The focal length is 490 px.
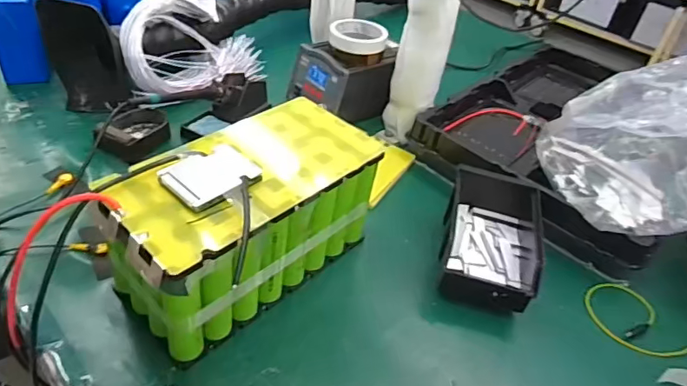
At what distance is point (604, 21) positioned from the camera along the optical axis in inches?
99.25

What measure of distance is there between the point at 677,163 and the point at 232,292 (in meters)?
0.577

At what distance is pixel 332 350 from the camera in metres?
0.521

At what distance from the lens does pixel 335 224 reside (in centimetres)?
55.1

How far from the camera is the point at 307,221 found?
50.3 cm

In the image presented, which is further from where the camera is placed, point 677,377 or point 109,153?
point 109,153

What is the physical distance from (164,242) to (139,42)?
476mm

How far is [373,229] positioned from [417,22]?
300 millimetres

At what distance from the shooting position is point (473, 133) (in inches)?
30.64

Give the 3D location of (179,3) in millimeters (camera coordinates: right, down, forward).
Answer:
(-278, -319, 807)

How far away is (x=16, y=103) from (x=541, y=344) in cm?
83.6

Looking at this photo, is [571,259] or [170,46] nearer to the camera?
[571,259]

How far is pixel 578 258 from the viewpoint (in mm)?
652

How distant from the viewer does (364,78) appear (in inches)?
31.44

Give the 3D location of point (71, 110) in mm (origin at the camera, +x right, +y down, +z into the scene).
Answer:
(-437, -132, 765)

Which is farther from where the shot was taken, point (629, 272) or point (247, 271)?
point (629, 272)

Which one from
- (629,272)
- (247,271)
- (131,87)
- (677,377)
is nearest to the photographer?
(247,271)

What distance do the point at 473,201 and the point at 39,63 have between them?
0.756 meters

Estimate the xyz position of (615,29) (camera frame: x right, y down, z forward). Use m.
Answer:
(1.355, -0.822, 2.512)

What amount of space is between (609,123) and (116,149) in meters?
0.634

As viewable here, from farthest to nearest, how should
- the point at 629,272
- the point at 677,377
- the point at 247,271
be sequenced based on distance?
the point at 629,272
the point at 677,377
the point at 247,271

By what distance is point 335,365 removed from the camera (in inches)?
20.11

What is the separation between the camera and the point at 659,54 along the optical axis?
6.815 ft
